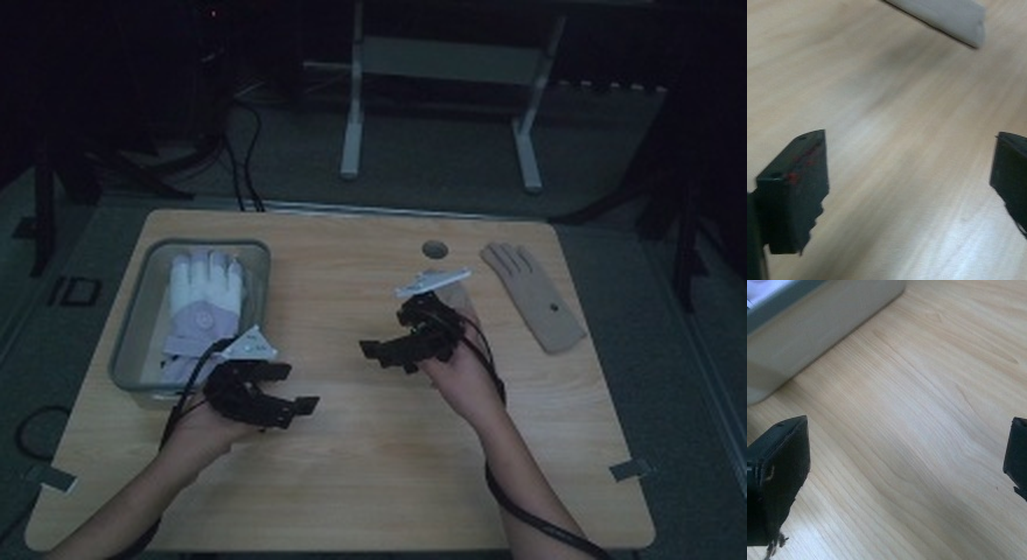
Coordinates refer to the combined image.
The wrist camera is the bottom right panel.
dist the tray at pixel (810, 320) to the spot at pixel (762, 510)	20.9cm
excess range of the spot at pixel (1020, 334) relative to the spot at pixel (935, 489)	6.1cm
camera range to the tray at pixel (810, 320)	23.4cm
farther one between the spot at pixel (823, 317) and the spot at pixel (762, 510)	The spot at pixel (823, 317)
